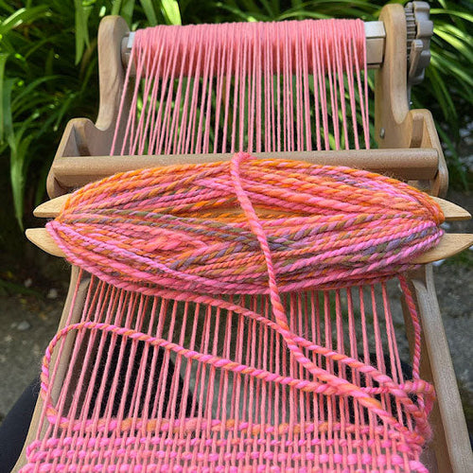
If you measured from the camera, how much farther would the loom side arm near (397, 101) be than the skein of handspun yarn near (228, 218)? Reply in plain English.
0.10 m, approximately.
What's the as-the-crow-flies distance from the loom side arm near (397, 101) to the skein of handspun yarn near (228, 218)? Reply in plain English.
I get 0.19 m.
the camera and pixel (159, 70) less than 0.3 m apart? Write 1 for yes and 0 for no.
0
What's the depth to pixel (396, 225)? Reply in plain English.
0.45 m or so.
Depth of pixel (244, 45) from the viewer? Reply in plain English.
That's 0.60 m.
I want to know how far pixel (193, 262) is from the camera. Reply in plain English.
Estimated at 0.46 m.
